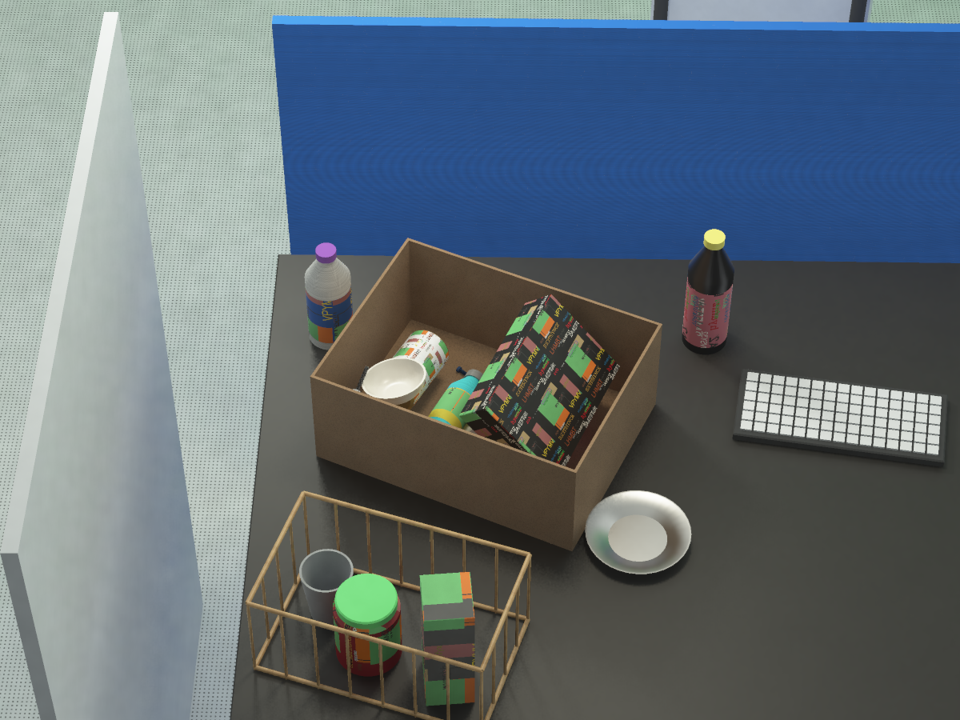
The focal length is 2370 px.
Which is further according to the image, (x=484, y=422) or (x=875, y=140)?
(x=875, y=140)

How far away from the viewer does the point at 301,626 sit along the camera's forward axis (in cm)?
319.0

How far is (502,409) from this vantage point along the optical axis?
3.232 metres

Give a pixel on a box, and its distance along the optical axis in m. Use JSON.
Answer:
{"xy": [541, 384], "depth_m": 3.286}

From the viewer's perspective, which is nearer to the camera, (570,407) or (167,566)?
(570,407)

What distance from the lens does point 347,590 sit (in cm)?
308.2

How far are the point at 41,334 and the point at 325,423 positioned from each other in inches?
64.51

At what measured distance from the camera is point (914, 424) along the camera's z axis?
3414 millimetres

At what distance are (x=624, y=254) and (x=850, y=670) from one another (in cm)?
104.9

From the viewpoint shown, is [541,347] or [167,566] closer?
[541,347]

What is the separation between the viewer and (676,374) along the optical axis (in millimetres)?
3498

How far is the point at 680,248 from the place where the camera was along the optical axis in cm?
396.3

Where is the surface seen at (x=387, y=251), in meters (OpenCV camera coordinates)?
(-0.155, -0.182, 3.980)

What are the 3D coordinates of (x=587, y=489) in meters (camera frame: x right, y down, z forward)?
(0.147, 0.176, 3.240)

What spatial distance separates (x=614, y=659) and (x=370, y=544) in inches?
14.21

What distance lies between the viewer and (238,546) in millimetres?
4448

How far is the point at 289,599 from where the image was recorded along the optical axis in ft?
10.537

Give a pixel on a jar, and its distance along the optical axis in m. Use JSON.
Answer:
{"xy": [369, 617], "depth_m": 3.053}

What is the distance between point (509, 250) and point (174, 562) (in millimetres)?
767
